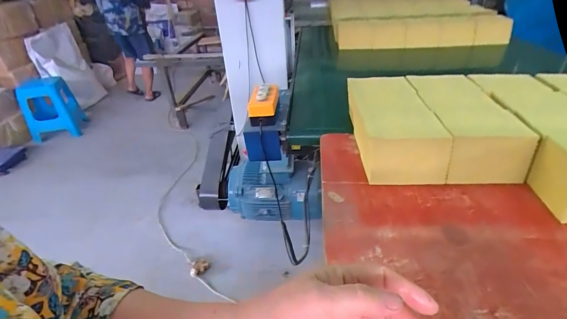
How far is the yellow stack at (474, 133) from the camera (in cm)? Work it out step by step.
Edges: (406, 77), (523, 181)
True size ≈ 39.7 cm
Apparent size = √((523 - 406)² + (181 - 77)²) = 157 px
Focal length ≈ 310 px
Distance = focal length · true size / apparent size = 310 · 39.7 / 157 = 78.4 cm
